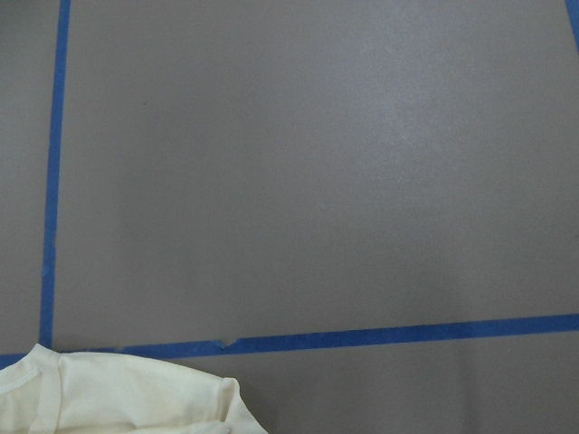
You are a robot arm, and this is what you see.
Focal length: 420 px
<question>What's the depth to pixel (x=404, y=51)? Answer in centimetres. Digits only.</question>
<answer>31.2</answer>
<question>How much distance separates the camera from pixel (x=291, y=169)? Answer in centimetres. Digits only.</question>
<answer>30.2</answer>
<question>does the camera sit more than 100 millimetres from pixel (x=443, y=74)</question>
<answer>Yep.</answer>
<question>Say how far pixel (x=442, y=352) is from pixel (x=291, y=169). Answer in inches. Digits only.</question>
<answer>6.2</answer>
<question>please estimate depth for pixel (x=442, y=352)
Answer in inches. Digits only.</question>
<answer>10.3</answer>
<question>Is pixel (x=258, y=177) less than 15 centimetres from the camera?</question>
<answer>Nope.</answer>
